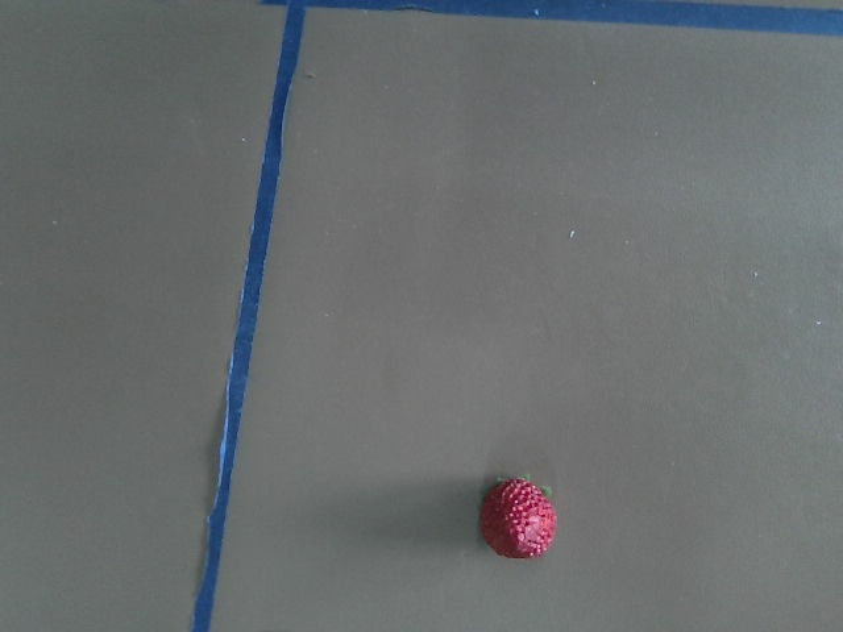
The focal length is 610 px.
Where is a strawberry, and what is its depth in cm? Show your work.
Position in the image: (516, 512)
Edges: (518, 478), (518, 557)
Apparent size = 557 - 478 = 79 px
Real size ≈ 3.1 cm
Depth = focal length · real size / apparent size = 610 · 3.1 / 79 = 23.9 cm
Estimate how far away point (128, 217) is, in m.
0.31
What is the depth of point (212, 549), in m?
0.30
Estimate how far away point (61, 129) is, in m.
0.32
